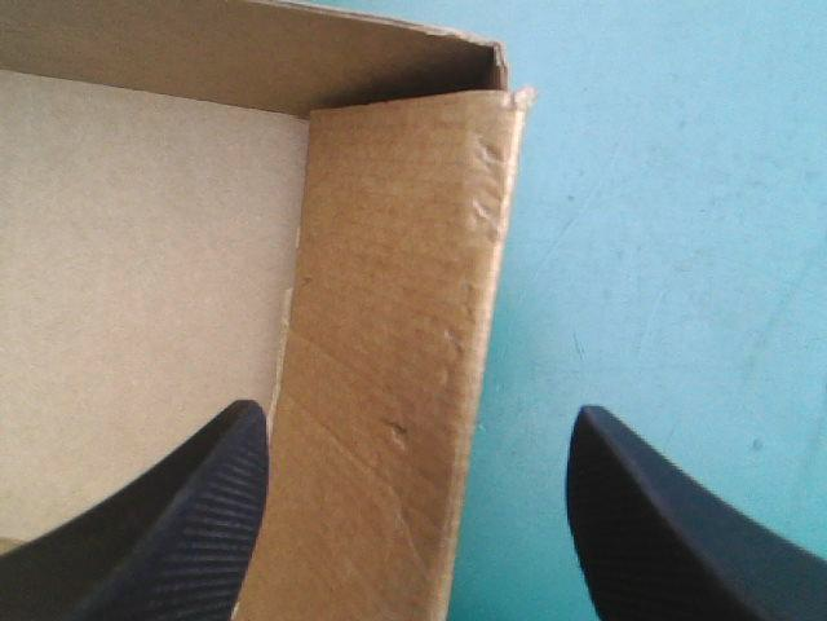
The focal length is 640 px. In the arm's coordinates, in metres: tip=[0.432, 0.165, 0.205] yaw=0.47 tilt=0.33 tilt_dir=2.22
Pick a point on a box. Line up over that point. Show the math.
Box: at (256, 193)
Where the gripper would land: (433, 354)
Offset right in the picture ≈ -0.067 m
Offset up in the picture ≈ 0.059 m
Picture right, in the arm's axes = (cos(yaw), sin(yaw)) = (cos(0.47), sin(0.47)) = (0.892, 0.453)
Picture up, in the arm's axes = (-sin(yaw), cos(yaw)) = (-0.453, 0.892)
Move = offset right * picture right + offset up * picture up = -0.067 * (0.892, 0.453) + 0.059 * (-0.453, 0.892) = (-0.086, 0.022) m
Goal = tip + move = (0.432, 0.165) + (-0.086, 0.022) = (0.346, 0.187) m
Length of the move = sqrt((-0.086)^2 + 0.022^2) = 0.089 m
Lined up before the move (within 0.02 m)? 0.089 >= 0.02, so no
